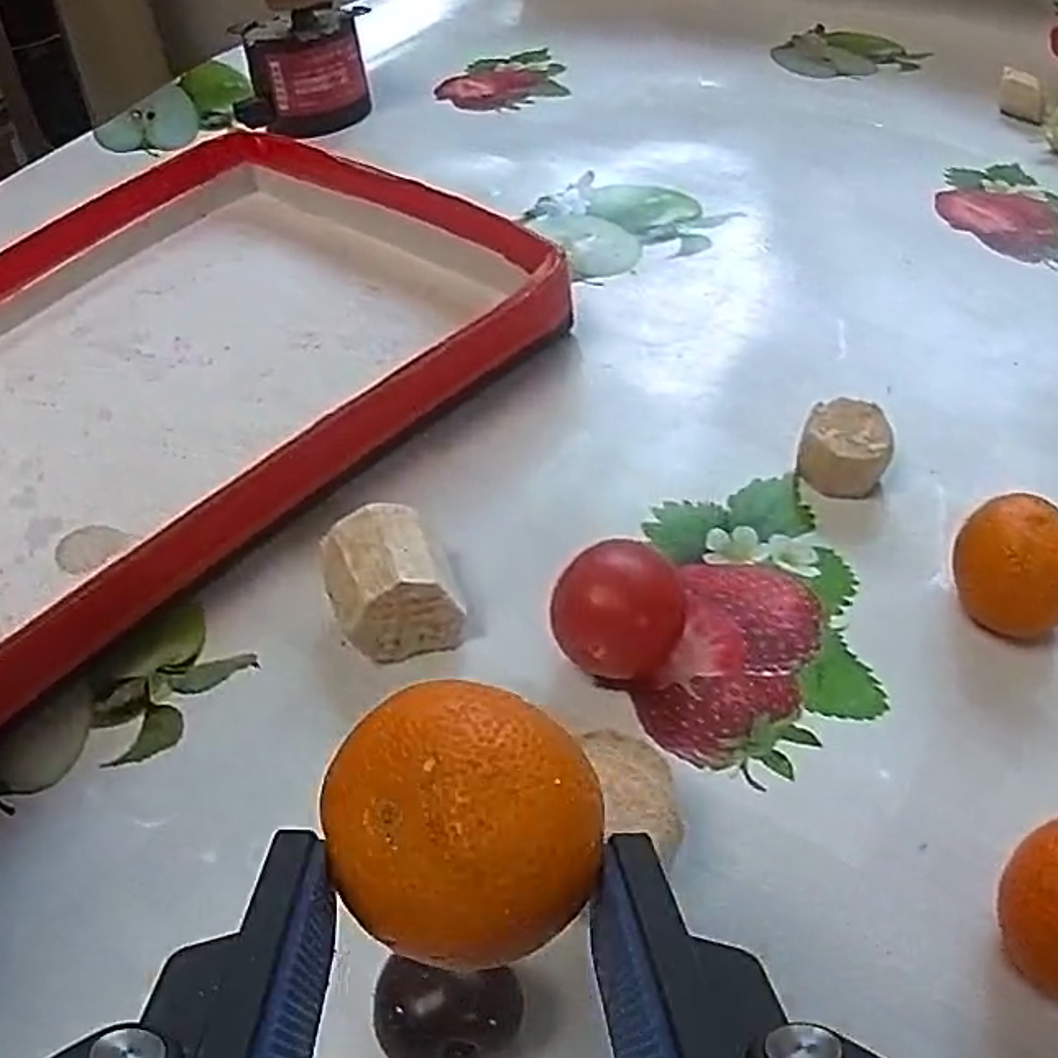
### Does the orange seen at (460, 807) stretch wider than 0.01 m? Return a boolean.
true

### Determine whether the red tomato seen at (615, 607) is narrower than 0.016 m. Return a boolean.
false

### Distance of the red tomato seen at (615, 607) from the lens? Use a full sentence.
Measured from the camera, the red tomato seen at (615, 607) is 0.221 m away.

